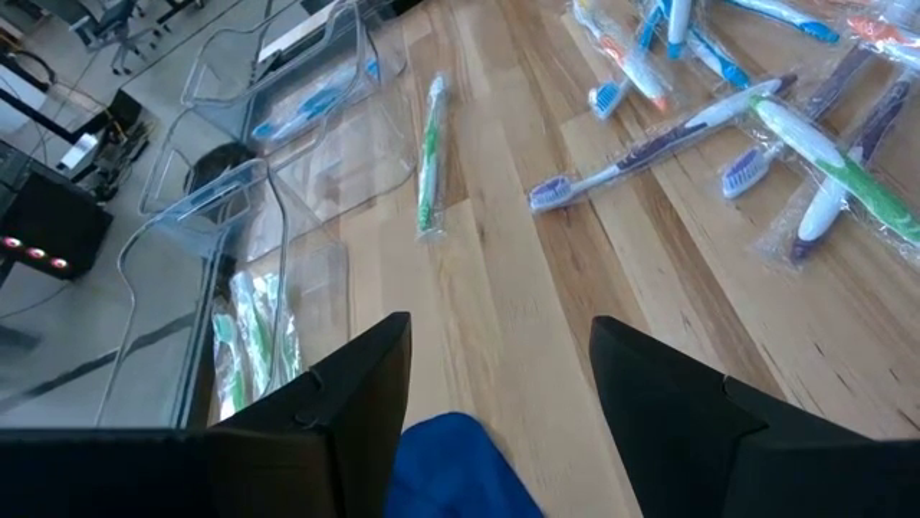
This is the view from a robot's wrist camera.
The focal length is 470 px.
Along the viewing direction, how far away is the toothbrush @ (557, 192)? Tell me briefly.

Roughly 0.333 meters from the viewpoint.

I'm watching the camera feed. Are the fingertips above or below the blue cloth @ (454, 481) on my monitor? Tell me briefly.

In the picture, the fingertips are above the blue cloth @ (454, 481).

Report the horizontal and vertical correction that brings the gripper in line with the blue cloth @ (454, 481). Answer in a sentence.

The move is 0.015 meters to the left and 0.154 meters down.

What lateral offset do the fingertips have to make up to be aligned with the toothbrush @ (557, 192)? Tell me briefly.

Looks like 0.056 meters to the right.

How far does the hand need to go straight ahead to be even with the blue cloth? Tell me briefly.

0.112 meters ahead.

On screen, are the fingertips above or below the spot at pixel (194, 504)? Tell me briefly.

The fingertips appear above the spot at pixel (194, 504) in the picture.

